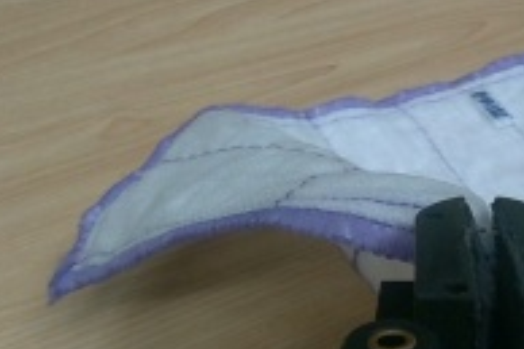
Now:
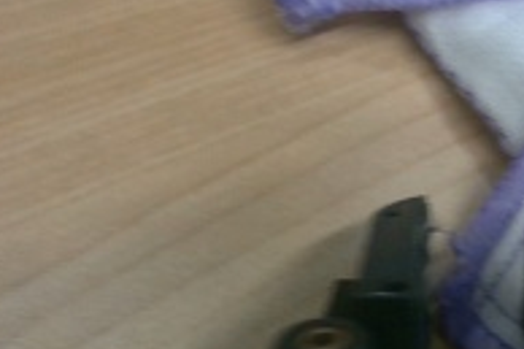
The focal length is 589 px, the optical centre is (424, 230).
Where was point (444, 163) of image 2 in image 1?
out of view
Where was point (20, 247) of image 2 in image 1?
out of view
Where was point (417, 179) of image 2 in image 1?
out of view
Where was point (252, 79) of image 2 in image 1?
out of view
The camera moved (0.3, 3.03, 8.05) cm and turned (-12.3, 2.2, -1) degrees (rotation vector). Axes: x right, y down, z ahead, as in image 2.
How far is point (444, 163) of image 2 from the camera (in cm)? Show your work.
Match in image 1: out of view, so can't triangulate
Depth ≈ 12.5 cm
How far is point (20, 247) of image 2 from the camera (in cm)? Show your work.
Match in image 1: out of view, so can't triangulate
Depth ≈ 10.0 cm
